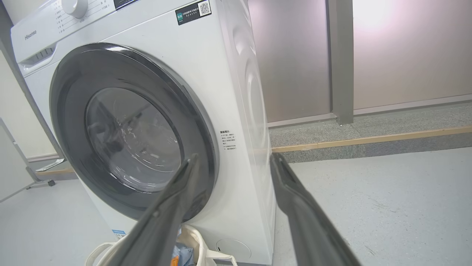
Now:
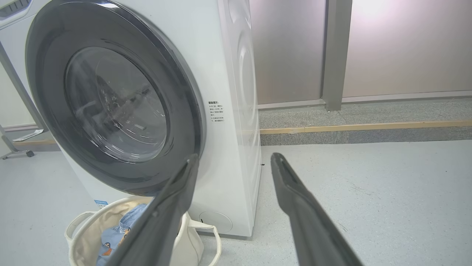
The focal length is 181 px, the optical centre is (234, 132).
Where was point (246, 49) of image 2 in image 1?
[253, 75]
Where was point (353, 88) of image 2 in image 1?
[363, 99]
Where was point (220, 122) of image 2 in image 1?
[233, 150]
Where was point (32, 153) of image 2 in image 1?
[53, 183]
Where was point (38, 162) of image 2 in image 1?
[58, 191]
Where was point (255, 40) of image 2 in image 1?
[260, 61]
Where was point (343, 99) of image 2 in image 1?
[354, 112]
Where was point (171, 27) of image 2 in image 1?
[181, 65]
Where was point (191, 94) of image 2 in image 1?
[203, 125]
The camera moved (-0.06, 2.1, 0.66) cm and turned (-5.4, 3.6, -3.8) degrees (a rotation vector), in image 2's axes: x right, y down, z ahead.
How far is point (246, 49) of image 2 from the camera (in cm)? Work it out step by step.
In image 1: (253, 75)
Lens distortion: small
Corrected for the turn = (253, 75) rotated by (5.4, -3.6, 3.8) degrees = (246, 57)
Shift in y = 57 - 49 = 8 px, too small to triangulate
Depth ≈ 56.3 cm
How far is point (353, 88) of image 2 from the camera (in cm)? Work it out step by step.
In image 1: (363, 99)
Lens distortion: small
Corrected for the turn = (363, 99) rotated by (5.4, -3.6, 3.8) degrees = (351, 91)
Shift in y = 91 - 88 = 3 px, too small to triangulate
Depth ≈ 112.6 cm
